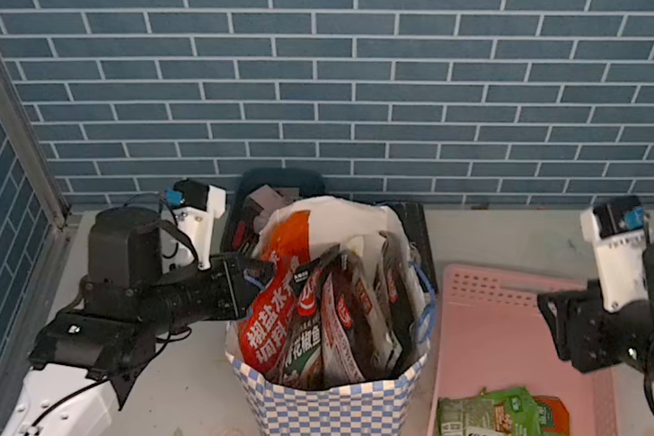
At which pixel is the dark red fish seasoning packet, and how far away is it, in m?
(401, 300), 0.798 m
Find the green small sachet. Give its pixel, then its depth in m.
(517, 428), 0.907 m
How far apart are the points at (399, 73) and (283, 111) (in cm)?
20.7
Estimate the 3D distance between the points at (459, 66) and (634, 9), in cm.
26.5
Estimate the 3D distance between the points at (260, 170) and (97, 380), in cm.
75.2
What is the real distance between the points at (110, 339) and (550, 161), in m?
0.895
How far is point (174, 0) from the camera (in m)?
0.960
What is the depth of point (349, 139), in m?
1.160
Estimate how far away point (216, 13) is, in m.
0.984
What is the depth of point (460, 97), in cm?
109.5
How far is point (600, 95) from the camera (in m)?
1.093
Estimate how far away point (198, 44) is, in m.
1.022
